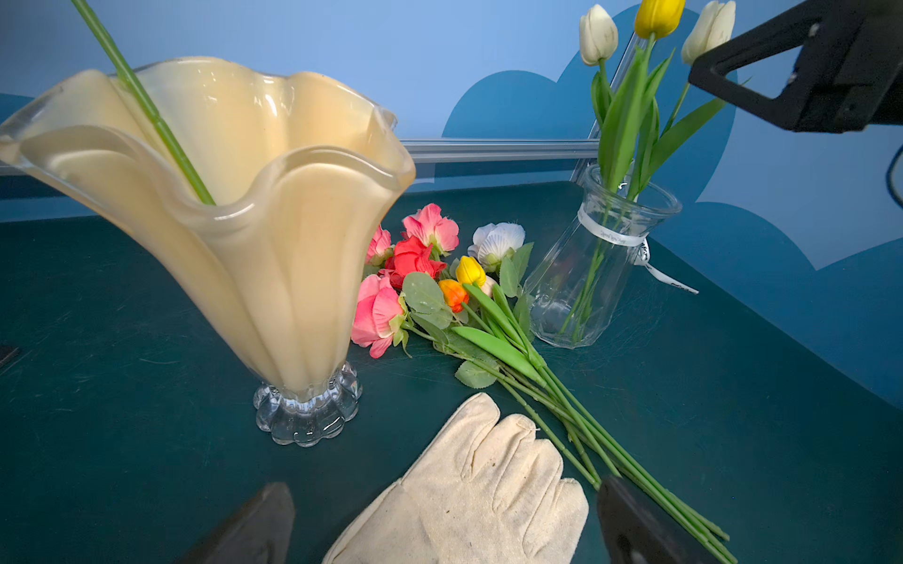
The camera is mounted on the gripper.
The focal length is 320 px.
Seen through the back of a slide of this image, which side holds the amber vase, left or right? right
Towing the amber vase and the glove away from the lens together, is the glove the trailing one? no
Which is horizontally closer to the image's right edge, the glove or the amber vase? the glove
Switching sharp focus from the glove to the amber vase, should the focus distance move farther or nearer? nearer
